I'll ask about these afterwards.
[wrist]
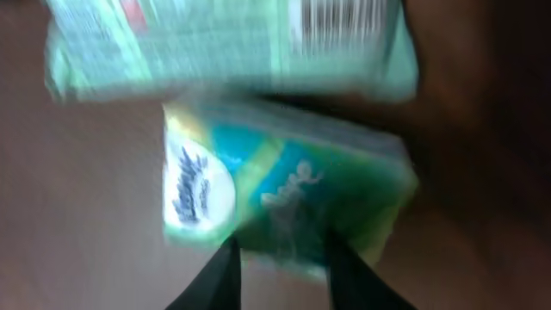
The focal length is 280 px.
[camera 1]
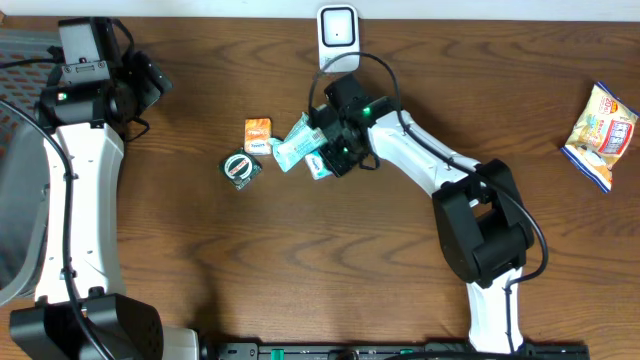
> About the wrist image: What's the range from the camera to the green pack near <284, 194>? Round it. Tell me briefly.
That's 9 cm.
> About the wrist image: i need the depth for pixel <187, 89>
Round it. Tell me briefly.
Estimated at 11 cm.
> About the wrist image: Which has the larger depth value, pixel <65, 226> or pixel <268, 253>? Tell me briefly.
Pixel <65, 226> is the more distant one.
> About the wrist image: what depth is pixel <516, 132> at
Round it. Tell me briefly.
That's 9 cm.
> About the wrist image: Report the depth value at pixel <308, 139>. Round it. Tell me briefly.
Looks like 8 cm.
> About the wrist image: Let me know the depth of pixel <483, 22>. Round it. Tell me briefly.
9 cm, roughly.
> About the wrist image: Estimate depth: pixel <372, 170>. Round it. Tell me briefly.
Estimated at 8 cm.
